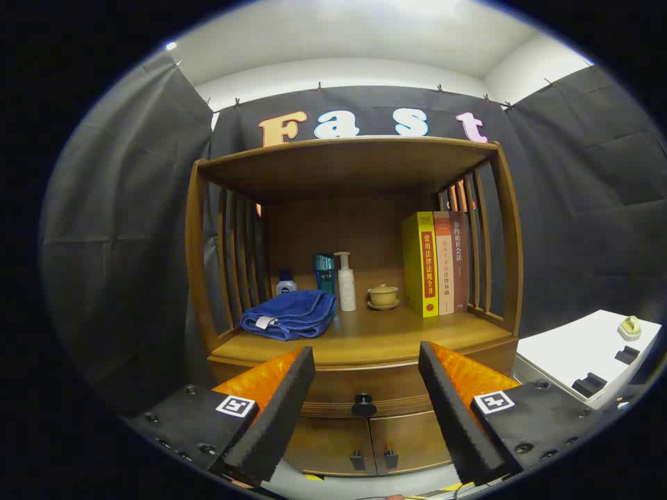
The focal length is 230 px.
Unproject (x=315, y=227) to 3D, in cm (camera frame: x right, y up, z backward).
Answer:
(-5.8, 8.3, -72.9)

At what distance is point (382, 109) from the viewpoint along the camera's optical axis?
0.98m

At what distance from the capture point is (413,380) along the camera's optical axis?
29.0cm

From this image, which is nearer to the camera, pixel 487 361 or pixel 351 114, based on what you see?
pixel 487 361

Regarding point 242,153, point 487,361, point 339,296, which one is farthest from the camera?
point 339,296

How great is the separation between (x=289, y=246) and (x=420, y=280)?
0.42 metres

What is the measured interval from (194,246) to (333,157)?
332 millimetres

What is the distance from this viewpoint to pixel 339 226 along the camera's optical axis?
72.2 cm

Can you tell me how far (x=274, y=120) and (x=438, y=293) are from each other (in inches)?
48.04

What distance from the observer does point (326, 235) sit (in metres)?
0.72

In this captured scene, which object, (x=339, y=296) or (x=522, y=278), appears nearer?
(x=522, y=278)

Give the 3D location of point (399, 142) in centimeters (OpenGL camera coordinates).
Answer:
(10.9, 22.4, -35.2)

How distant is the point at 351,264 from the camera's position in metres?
0.71

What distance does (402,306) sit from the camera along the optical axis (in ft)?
2.12

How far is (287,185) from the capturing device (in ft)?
1.87

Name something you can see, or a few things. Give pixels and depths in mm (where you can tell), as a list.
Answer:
- white table [587, 351]
- folded blue towel [290, 314]: 458 mm
- countertop [375, 337]: 419 mm
- wooden top shelf [347, 149]: 387 mm
- wooden cabinet [361, 375]: 301 mm
- round dark knob [364, 403]: 286 mm

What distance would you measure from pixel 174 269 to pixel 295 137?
0.91m

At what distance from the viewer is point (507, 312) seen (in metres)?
0.32
